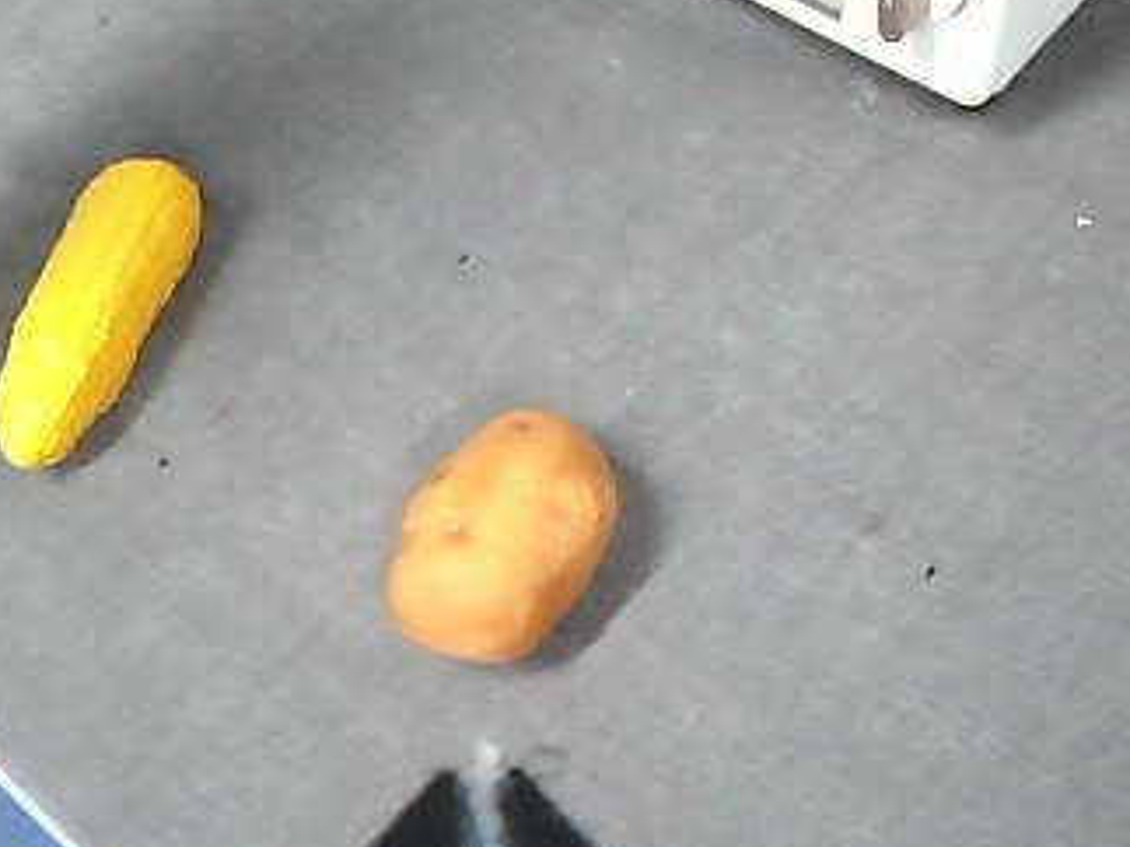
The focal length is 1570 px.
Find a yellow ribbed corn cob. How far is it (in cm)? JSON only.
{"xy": [127, 243], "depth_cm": 58.2}
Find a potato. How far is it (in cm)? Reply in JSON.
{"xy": [509, 526], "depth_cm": 49.0}
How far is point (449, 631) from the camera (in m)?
0.49
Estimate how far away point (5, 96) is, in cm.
67.7
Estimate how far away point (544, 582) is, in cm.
49.2
